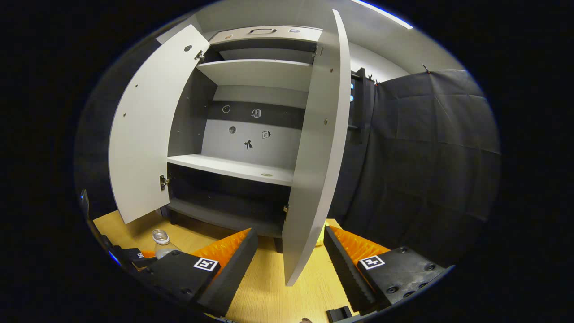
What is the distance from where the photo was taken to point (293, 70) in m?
0.413

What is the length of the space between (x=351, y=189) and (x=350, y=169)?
18.4cm

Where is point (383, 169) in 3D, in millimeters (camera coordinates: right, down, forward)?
(668, 35, 849)

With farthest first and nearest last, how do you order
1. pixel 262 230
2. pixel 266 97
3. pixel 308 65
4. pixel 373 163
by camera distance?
pixel 373 163
pixel 266 97
pixel 262 230
pixel 308 65

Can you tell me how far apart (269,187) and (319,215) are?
1.956 ft

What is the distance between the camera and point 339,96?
0.466 ft

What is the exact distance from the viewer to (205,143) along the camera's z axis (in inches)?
24.99

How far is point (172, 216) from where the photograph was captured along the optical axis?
51.5cm

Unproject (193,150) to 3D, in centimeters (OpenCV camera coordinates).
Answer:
(-43.7, -7.3, 55.8)

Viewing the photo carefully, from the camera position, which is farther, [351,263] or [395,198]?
[395,198]

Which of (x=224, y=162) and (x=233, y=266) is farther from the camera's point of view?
(x=224, y=162)

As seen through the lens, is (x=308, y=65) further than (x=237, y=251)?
Yes

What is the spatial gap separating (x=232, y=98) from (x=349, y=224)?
4.237 ft

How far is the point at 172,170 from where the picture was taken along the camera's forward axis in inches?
17.07

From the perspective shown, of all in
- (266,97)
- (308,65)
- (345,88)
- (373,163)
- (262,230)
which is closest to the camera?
(345,88)

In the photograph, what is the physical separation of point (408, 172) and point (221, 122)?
1105mm

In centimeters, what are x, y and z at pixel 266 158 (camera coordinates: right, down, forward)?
(-9.9, -3.6, 66.4)

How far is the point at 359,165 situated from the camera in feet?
3.390

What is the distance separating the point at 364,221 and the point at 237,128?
1093 millimetres

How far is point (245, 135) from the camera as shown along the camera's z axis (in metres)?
0.641

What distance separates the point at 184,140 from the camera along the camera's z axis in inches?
18.83

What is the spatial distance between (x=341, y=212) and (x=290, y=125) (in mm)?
926

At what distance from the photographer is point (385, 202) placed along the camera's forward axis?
30.59 inches
